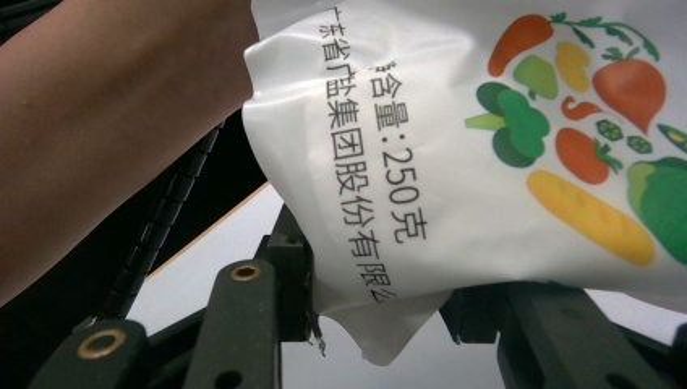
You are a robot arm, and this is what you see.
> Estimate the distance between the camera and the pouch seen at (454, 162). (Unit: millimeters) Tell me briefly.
About 66 millimetres from the camera.
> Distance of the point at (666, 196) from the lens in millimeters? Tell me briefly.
Looks like 61 millimetres.
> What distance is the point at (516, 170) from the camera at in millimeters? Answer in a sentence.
The camera is 65 millimetres from the point at (516, 170).
